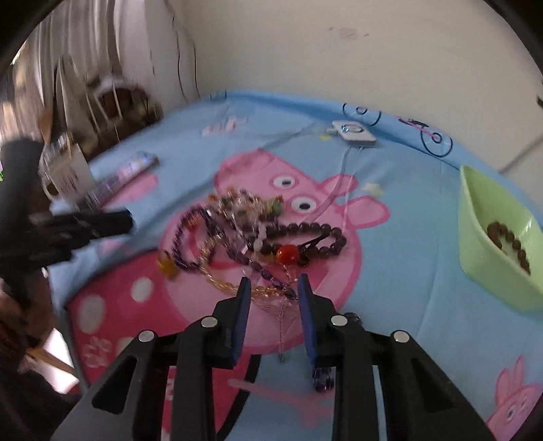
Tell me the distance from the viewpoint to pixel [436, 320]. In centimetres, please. Its depth is about 11.5 cm.
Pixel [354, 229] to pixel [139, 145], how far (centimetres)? Around 46.8 cm.
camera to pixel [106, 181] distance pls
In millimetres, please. Roughly 278 mm from the viewpoint.
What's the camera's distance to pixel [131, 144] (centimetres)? Roughly 39.5 cm from the viewpoint.
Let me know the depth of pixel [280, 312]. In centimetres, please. Looks like 13.7 cm.
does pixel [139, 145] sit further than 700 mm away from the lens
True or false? False.
